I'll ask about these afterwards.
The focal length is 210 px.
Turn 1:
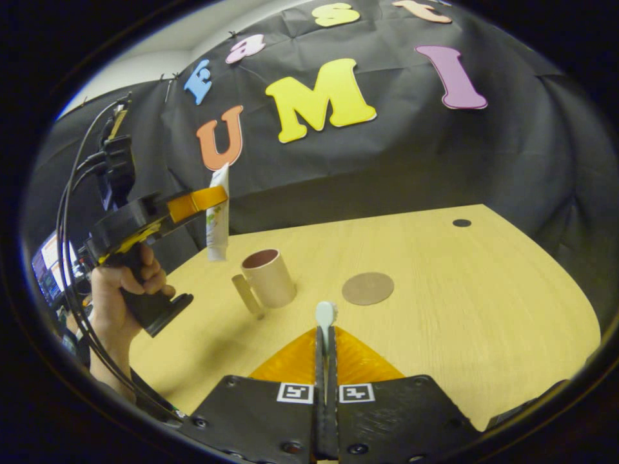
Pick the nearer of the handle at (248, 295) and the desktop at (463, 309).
The desktop.
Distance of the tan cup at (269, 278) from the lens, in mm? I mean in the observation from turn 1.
Approx. 313 mm.
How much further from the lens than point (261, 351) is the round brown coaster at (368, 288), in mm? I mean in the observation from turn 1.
Approx. 86 mm.
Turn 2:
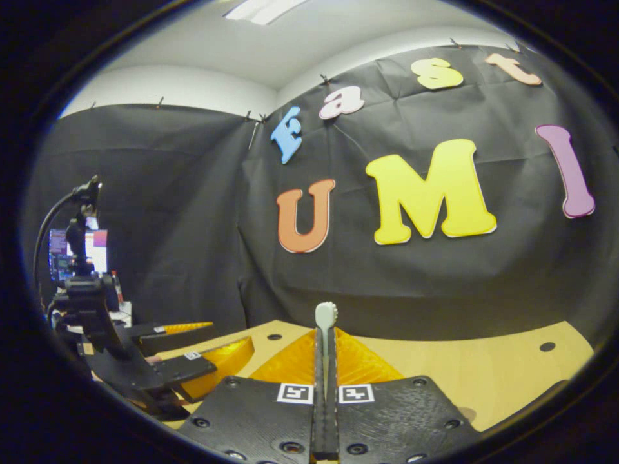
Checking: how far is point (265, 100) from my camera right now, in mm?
Approx. 1780 mm.
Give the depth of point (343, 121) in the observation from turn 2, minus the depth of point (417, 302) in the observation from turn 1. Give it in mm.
480 mm.
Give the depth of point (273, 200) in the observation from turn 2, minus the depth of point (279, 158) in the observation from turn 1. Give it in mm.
275 mm.
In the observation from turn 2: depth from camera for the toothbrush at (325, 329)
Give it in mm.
Approx. 136 mm.
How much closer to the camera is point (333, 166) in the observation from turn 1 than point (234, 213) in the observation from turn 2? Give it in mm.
434 mm.
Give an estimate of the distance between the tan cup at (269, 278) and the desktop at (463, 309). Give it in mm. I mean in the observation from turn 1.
Approx. 297 mm.
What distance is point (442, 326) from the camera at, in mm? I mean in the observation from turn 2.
Approx. 423 mm.
